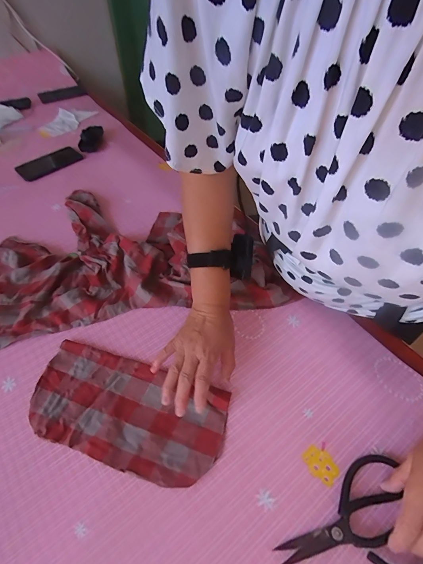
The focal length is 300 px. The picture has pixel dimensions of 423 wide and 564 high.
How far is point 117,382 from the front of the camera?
0.45 metres

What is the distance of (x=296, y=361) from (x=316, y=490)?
17.0 cm

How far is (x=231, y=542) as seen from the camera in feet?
1.13

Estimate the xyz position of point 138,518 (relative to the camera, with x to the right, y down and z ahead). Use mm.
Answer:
(-88, 283, 358)

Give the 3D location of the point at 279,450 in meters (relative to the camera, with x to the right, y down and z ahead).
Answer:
(0.093, 0.229, 0.407)

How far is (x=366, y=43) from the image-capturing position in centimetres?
16.0

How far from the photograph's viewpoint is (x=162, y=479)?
0.38 m

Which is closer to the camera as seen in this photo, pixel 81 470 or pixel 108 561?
pixel 108 561

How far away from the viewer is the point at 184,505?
1.208ft

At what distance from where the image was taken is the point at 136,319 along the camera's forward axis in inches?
20.79

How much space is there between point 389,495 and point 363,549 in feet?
0.22

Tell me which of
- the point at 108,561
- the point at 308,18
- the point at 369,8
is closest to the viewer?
the point at 369,8

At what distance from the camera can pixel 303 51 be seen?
0.18 metres

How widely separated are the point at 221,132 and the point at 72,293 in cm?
38.4

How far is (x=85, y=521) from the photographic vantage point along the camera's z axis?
0.35 metres

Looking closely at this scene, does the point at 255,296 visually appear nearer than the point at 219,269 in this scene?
No

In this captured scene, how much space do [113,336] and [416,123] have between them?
471 mm

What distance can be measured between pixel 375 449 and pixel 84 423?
40.0 cm

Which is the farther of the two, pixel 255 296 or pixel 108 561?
pixel 255 296

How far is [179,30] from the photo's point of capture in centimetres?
24.9

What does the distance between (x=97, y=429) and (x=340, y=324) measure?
416 millimetres

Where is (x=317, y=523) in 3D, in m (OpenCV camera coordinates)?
(0.126, 0.286, 0.355)

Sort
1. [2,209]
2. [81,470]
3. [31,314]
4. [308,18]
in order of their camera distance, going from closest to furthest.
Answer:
[308,18]
[81,470]
[31,314]
[2,209]
